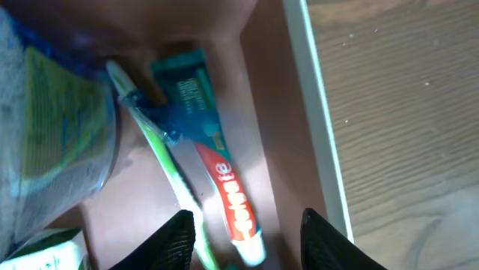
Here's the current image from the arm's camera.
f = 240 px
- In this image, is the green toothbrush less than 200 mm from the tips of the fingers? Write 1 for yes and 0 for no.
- 1
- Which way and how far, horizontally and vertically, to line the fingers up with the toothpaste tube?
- left 37 mm and up 40 mm
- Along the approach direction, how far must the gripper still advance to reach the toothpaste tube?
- 83 mm
